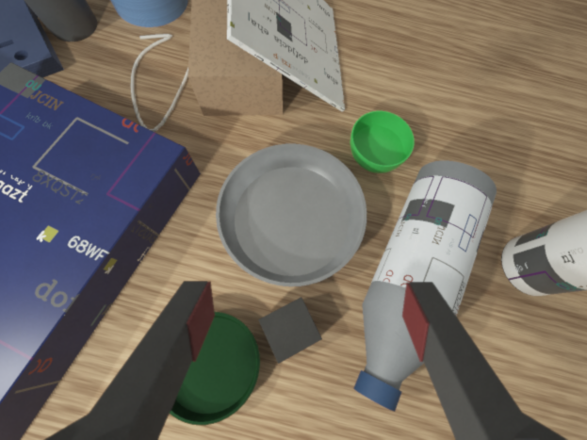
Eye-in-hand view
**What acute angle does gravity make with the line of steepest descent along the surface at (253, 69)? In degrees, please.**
Approx. 90 deg

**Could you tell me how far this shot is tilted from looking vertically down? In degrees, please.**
Approx. 17 deg

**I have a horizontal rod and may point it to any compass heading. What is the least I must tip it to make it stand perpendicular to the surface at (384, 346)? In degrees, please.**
Approx. 49 deg

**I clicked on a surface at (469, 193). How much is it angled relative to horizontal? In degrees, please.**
Approx. 5 deg

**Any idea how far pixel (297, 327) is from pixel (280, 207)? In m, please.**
Approx. 0.101 metres

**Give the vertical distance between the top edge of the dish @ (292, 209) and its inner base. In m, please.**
Approx. 0.023 metres

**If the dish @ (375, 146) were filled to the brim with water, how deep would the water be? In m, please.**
Approx. 0.019 metres

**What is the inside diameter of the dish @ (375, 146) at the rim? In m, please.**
Approx. 0.056 metres

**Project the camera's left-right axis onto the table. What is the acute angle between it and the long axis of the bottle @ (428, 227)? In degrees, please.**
Approx. 63 deg

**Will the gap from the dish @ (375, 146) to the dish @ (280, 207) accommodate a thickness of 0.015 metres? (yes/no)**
Yes

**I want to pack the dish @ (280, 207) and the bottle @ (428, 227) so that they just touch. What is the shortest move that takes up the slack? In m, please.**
Approx. 0.020 metres

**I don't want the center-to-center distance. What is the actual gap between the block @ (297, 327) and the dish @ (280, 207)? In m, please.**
Approx. 0.008 metres

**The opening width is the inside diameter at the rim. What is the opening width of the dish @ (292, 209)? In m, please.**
Approx. 0.114 metres

